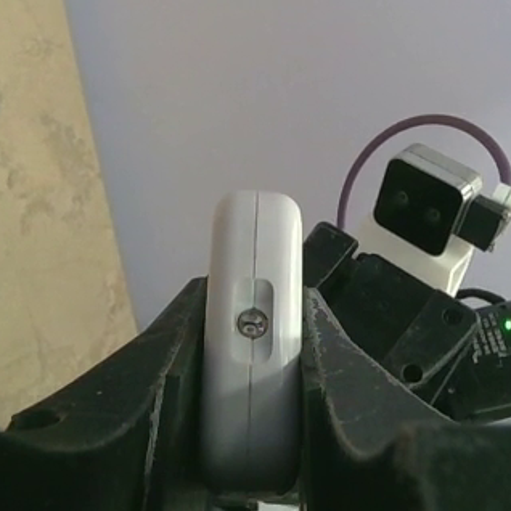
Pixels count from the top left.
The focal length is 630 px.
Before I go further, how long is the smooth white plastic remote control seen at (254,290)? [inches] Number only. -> 2.0
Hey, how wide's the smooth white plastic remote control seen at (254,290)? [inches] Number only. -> 0.6
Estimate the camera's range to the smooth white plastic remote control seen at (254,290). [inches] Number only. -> 4.2
